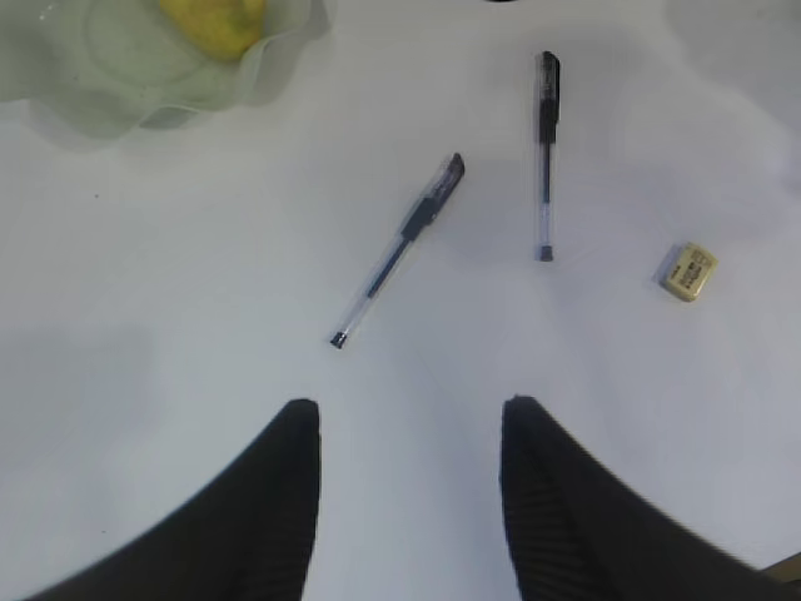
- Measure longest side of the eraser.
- Around 37 millimetres
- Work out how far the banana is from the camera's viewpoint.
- Around 376 millimetres
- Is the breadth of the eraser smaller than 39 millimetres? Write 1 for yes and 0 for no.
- 1
